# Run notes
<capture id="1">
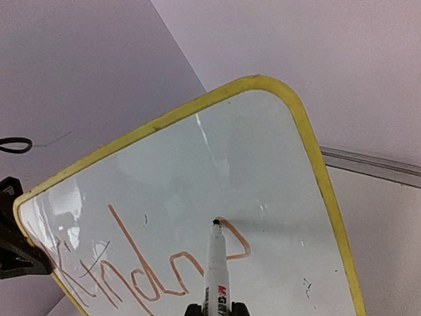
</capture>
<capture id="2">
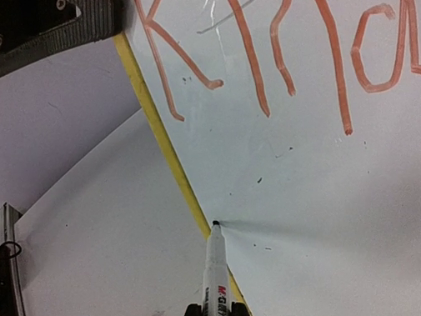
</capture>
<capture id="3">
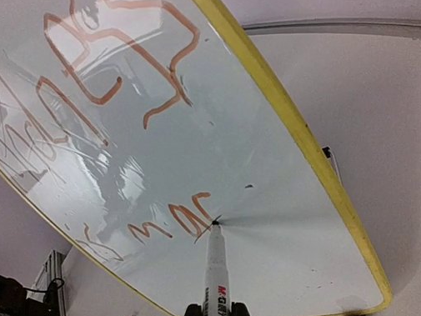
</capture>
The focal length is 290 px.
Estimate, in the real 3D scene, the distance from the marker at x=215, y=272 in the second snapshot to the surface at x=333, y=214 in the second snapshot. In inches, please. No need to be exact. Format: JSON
{"result_in": 2}

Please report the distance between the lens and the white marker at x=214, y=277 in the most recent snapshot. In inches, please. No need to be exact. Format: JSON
{"result_in": 4}

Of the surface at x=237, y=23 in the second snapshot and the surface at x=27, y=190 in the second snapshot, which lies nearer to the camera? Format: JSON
{"result": "surface at x=237, y=23 in the second snapshot"}

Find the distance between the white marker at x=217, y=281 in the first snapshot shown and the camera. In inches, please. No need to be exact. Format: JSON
{"result_in": 4}

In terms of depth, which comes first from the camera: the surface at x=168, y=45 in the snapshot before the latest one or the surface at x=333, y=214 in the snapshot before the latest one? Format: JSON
{"result": "surface at x=168, y=45 in the snapshot before the latest one"}

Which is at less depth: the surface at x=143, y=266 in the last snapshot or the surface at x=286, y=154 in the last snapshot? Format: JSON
{"result": "surface at x=286, y=154 in the last snapshot"}

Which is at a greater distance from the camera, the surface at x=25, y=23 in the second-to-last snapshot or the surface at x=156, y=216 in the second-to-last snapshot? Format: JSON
{"result": "surface at x=156, y=216 in the second-to-last snapshot"}

